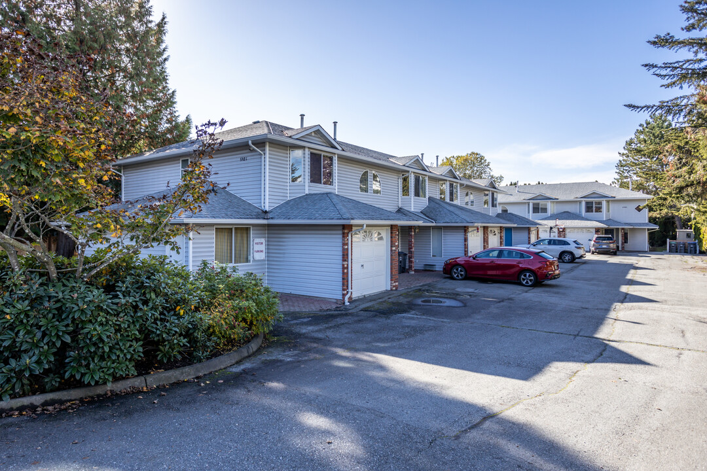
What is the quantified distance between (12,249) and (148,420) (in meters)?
3.24

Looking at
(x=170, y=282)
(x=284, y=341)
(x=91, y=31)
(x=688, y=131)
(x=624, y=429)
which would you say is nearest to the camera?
(x=624, y=429)

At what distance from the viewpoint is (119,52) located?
1517 centimetres

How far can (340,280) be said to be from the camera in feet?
40.7

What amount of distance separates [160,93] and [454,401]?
18303 millimetres

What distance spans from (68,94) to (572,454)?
24.2ft

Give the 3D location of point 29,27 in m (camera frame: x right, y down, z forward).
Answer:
(-10.48, -6.72, 12.76)

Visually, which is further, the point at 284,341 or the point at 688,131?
the point at 688,131

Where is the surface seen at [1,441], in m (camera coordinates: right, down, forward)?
(-3.56, 2.08, 3.99)

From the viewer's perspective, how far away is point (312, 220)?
1215 centimetres

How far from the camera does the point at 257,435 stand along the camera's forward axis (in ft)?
13.7

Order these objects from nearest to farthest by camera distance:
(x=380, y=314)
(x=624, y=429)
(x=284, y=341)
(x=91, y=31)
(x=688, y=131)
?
(x=624, y=429), (x=284, y=341), (x=380, y=314), (x=91, y=31), (x=688, y=131)

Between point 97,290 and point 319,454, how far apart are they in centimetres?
383

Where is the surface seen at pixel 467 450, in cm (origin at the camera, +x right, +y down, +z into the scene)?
(113, 215, 394)

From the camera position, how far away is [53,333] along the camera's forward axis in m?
4.80

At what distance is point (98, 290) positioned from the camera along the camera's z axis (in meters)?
5.43

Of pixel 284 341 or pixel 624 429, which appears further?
pixel 284 341

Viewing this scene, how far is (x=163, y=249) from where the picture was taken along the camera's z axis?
1229 cm

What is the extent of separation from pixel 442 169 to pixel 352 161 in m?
10.0

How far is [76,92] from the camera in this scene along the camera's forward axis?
18.5 ft

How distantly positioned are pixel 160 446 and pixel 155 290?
2.69m

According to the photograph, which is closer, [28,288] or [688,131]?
[28,288]

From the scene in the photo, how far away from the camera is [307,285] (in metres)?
13.2
